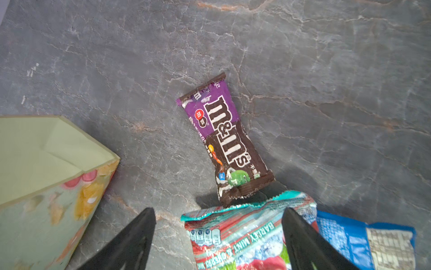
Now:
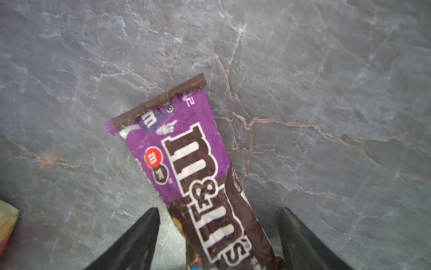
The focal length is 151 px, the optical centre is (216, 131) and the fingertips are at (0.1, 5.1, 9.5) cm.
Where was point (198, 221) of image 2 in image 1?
[222, 142]
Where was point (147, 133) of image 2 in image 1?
[196, 102]
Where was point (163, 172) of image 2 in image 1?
[204, 120]
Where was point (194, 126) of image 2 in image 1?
[220, 97]
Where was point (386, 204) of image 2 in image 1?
[338, 142]
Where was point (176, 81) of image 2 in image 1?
[210, 78]
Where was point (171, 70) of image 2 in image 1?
[208, 73]
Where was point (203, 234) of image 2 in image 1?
[224, 148]
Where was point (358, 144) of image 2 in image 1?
[315, 106]
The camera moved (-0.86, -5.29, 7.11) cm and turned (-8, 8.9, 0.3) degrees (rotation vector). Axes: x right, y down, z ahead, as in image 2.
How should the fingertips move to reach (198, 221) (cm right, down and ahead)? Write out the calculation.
Same point in image 1: (222, 142)
Lens distortion: small
Corrected for the turn = (222, 142) rotated by (8, -8.9, -0.3) degrees = (198, 121)
Shift in y = 121 - 221 = -100 px
Pixels from centre = 121 - 131 = -10 px
Depth = (focal length * move down - pixels from centre * move ahead) / shift = (151 * (-5.29) - (-10) * 7.11) / (-100) = (-798.79 - (-71.1)) / (-100) = -727.69 / (-100) = 7.3 cm
Right of the camera: about -0.8 cm
Down from the camera: about 4.1 cm
Offset = (right, down, depth) - fingertips = (-0.8, 4.1, 7.3) - (0.1, 5.1, 9.5) = (-0.9, -1.0, -2.2) cm
Between the fingers? no
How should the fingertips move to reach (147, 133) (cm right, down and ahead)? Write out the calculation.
Same point in image 1: (196, 102)
Lens distortion: small, but non-square pixels can throw off triangulation
Estimated depth: about 8.7 cm
Right of the camera = (x - centre x) * depth / focal length = (147 - 216) * 8.7 / 151 = -4.0 cm
Down from the camera = (y - centre y) * depth / focal length = (133 - 131) * 8.7 / 151 = 0.1 cm
Offset = (right, down, depth) - fingertips = (-4.0, 0.1, 8.7) - (0.1, 5.1, 9.5) = (-4.1, -5.0, -0.8) cm
Between the fingers? no
